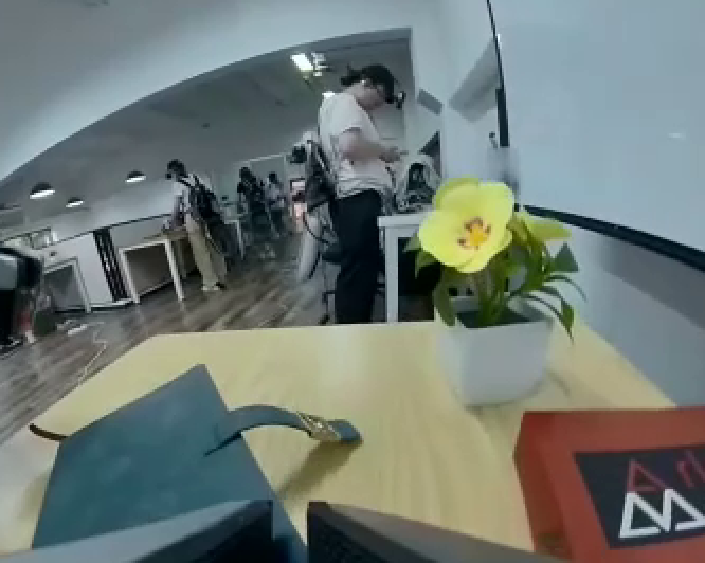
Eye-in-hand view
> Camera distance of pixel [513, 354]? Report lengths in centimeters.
approximately 21 cm
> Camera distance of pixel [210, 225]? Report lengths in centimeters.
approximately 340 cm
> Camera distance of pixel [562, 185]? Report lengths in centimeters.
approximately 60 cm
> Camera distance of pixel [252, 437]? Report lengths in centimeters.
approximately 21 cm
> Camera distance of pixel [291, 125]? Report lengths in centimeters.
approximately 456 cm
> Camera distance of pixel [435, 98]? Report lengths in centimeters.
approximately 244 cm
